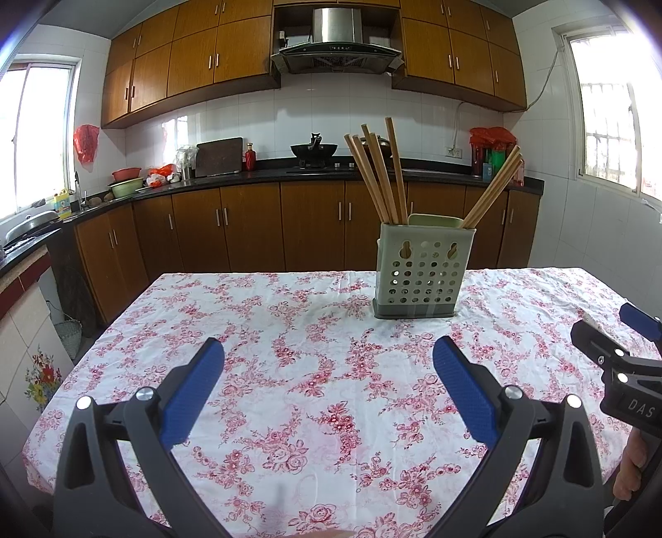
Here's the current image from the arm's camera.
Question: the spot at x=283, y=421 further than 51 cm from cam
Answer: no

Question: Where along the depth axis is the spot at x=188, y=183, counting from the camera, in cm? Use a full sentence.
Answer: From where the picture was taken, the spot at x=188, y=183 is about 153.9 cm away.

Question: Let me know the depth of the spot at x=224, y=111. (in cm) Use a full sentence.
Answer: The camera is separated from the spot at x=224, y=111 by 167.5 cm.

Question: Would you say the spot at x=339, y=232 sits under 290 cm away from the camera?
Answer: yes

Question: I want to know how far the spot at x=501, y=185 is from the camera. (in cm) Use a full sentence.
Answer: The estimated depth of the spot at x=501, y=185 from the camera is 25.1 cm.

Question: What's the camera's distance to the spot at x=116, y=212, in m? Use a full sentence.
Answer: The estimated depth of the spot at x=116, y=212 from the camera is 1.243 m.

